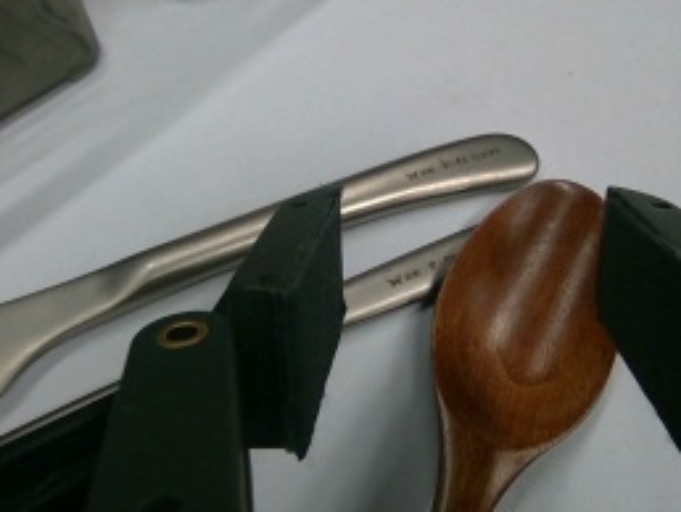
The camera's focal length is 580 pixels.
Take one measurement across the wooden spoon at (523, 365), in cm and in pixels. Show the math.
Physical size: about 6.0 cm
Endpoints: (523, 188), (523, 468)
Size in the image = 468 - 188 = 280 px
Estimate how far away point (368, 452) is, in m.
0.12
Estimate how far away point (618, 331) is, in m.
0.09
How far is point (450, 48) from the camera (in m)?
0.19
